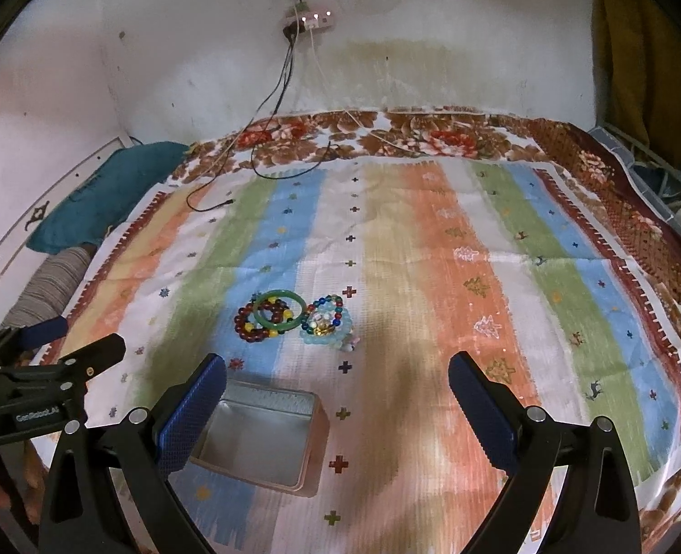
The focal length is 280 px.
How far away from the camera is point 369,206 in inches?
21.61

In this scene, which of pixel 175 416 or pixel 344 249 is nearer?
pixel 175 416

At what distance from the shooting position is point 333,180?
647 millimetres

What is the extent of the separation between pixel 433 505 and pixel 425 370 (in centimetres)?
15.4

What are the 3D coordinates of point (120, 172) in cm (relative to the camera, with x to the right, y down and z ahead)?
(-77.9, -37.4, 70.8)

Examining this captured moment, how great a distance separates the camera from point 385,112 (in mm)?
822

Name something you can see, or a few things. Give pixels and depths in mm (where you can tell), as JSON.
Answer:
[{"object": "multicoloured beaded bracelet", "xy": [327, 309]}, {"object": "striped cloth", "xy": [434, 266], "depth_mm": 406}, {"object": "dark red beaded bracelet", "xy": [248, 327]}, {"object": "metal tin", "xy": [261, 435], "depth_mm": 257}, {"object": "pale blue beaded bracelet", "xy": [325, 337]}]

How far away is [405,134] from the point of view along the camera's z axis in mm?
770

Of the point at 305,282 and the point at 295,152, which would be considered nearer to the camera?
the point at 305,282

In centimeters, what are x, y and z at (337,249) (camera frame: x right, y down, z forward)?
(-0.5, -4.4, 45.7)

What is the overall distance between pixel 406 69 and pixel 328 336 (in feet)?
2.97

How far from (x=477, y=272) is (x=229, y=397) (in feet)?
1.25

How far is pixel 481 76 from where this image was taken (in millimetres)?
698

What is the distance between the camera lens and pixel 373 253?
0.44 metres

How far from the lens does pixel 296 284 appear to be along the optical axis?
0.42 metres

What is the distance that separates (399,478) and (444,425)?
0.07 metres

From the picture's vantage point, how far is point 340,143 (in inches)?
31.09

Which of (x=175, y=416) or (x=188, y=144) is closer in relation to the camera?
(x=175, y=416)
